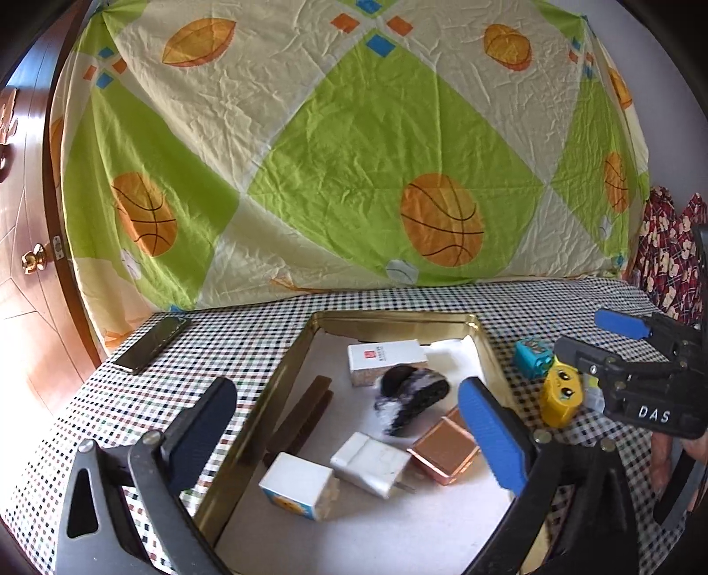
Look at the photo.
Query: Depth comparison between the spot at pixel 382,428 and the spot at pixel 479,88: which is farther?
Result: The spot at pixel 479,88 is more distant.
Query: Depth comparison between the spot at pixel 547,168 and the spot at pixel 560,365: which is farther?
Result: The spot at pixel 547,168 is more distant.
Query: Guess how far the spot at pixel 179,123 is from the lens. Use mm.
Result: Looks like 307 mm.
Query: distance from the spot at pixel 382,428 to the spot at pixel 547,168 (mm)?
Result: Around 540 mm, point to point.
Query: how far apart the spot at pixel 355,306 and the spot at pixel 455,103
Use mm.
Result: 387 mm
Query: Tell me the distance between the camera and the spot at pixel 355,306. Use mm.
Result: About 444 mm.
Query: The spot at pixel 455,103 is how far from the camera (mm)?
Result: I'd say 326 mm.
